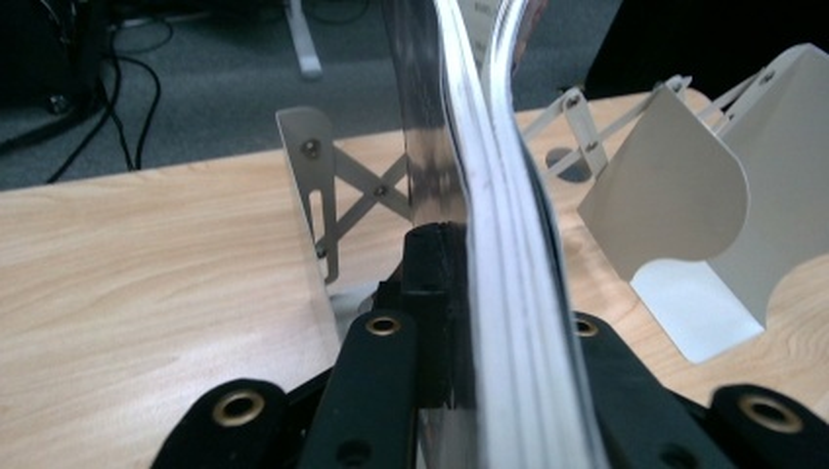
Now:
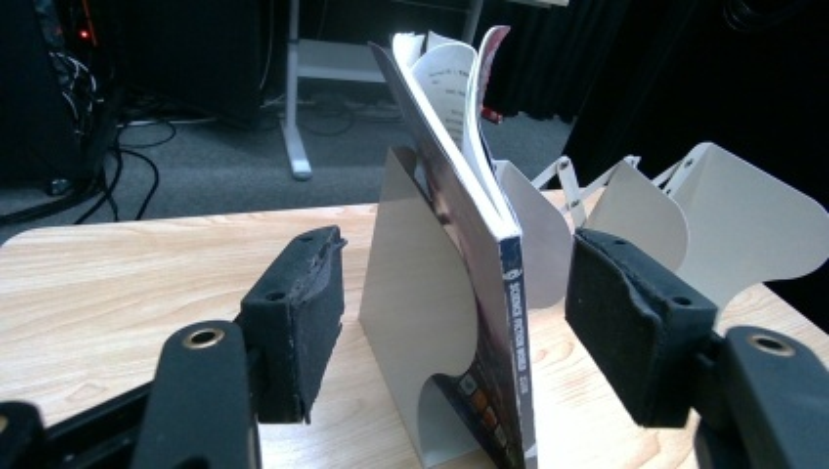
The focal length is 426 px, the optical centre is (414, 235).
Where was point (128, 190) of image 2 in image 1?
[130, 103]
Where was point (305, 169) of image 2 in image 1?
[315, 67]
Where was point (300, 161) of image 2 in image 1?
[308, 58]
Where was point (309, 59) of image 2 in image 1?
out of view
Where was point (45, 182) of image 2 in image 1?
[45, 100]
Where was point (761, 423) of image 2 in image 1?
on the gripper
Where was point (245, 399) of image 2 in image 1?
on the gripper
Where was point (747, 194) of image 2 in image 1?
out of view
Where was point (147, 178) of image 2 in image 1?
[149, 89]
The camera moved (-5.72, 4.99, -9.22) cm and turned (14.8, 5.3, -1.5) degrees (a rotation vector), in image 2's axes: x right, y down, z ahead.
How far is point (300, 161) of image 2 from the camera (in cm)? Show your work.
Match in image 1: (308, 58)
Lens distortion: small
With the camera's turn undone = (308, 58) rotated by (-14.8, -5.3, 1.5) degrees = (277, 171)
Shift in x = 277 - 300 = -23 px
Pixels from centre = 277 - 414 = -137 px
Depth = (focal length · move right - pixels from centre · move ahead) / shift = (426 · (-5.72) - (-137) · (-9.22)) / (-23) = (-2436.72 - 1263.14) / (-23) = -3699.86 / (-23) = 160.9 cm
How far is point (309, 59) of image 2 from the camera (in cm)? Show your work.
Match in image 1: out of view, so can't triangulate
Depth by eye ≈ 169.6 cm
